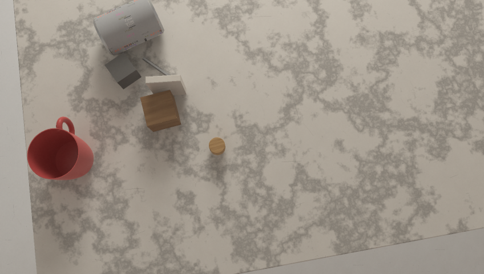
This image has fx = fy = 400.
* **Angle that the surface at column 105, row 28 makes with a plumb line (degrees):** 80 deg
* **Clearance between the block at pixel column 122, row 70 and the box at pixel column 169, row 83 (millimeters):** 38 mm
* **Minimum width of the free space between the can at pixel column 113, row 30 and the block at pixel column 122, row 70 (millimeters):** 8 mm
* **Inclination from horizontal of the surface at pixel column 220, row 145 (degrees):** 0 deg
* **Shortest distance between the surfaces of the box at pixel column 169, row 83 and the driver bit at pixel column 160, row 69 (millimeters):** 20 mm
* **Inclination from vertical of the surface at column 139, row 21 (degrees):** 60 deg
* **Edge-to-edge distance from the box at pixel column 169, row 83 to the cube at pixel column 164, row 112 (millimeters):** 5 mm
